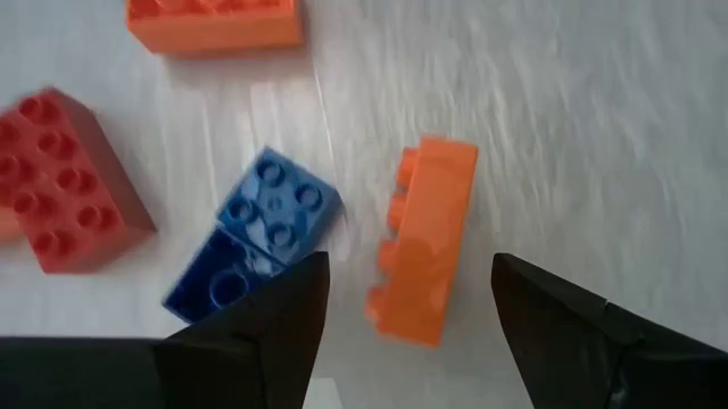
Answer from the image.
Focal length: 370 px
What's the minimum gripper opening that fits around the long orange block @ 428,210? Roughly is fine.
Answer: 0.02 m
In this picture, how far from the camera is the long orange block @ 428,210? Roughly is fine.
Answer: 0.12 m
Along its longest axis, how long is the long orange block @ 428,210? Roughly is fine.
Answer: 0.06 m
